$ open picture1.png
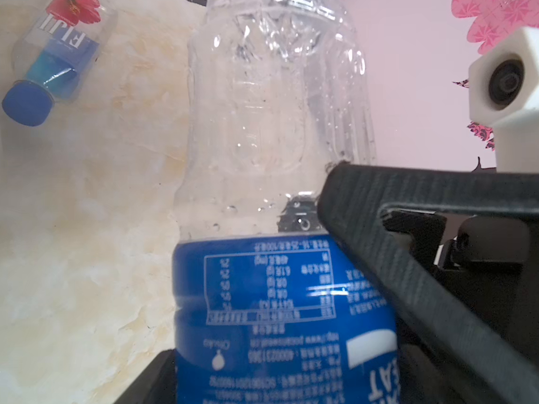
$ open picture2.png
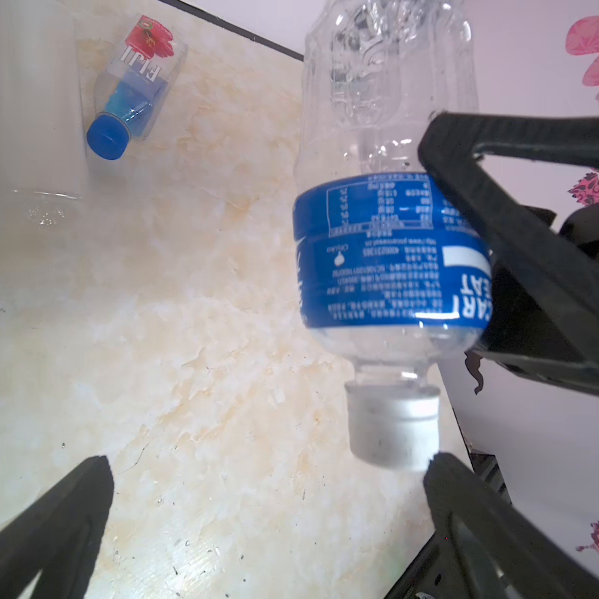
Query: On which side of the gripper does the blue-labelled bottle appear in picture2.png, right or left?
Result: right
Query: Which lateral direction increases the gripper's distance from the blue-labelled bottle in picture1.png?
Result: right
